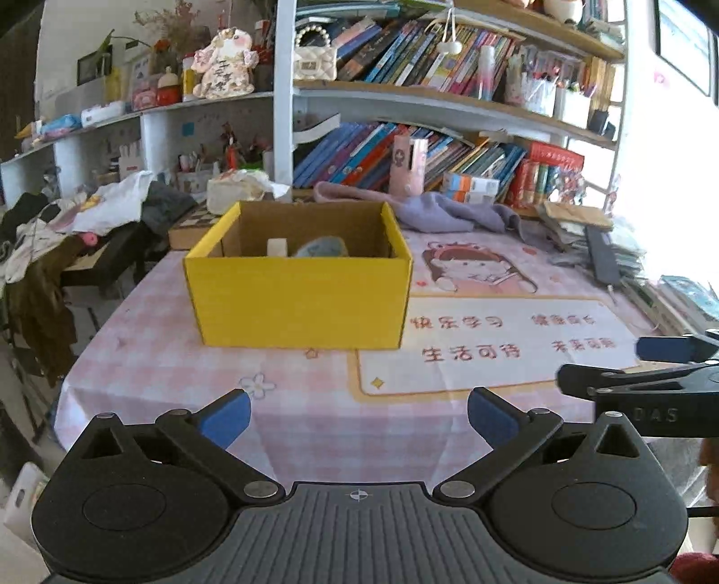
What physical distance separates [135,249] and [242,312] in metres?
0.48

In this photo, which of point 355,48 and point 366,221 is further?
point 355,48

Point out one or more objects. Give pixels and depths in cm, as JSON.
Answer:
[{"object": "white block", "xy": [276, 246], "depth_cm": 48.9}, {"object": "printed mat", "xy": [494, 341], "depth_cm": 42.0}, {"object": "yellow cardboard box", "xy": [298, 306], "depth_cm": 34.9}, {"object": "purple cloth", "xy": [449, 210], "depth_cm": 74.1}]

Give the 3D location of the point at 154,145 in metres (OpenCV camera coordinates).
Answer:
(-0.599, -0.480, 0.749)

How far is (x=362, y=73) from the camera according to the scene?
684mm

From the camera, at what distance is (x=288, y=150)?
704 mm

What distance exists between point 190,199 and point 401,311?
65.2cm

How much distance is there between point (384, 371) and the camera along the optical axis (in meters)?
0.36

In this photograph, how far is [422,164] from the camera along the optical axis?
2.454 ft

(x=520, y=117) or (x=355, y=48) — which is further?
(x=520, y=117)

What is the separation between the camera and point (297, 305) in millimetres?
349

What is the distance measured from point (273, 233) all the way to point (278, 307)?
21.0 cm

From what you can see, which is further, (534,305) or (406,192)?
(406,192)

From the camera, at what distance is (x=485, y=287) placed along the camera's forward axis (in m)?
0.54

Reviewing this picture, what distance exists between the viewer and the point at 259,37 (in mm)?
605

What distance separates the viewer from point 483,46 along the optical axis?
2.001 feet

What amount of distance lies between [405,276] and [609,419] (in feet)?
0.90

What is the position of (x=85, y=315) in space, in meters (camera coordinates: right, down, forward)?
(-1.053, 0.016, 0.956)
